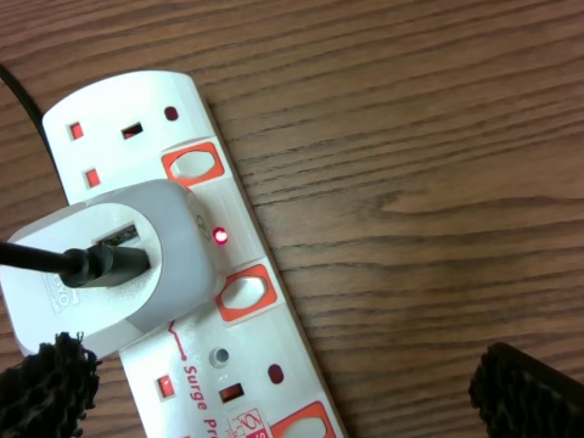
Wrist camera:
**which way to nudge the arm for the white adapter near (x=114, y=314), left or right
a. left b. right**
a.

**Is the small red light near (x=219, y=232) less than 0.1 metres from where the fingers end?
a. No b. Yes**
b.

